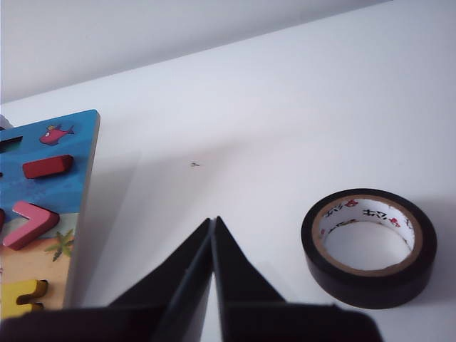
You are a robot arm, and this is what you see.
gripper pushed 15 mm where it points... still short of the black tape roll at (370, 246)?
Yes.
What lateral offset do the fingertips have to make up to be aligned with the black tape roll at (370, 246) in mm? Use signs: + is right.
82
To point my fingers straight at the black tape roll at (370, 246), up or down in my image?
down
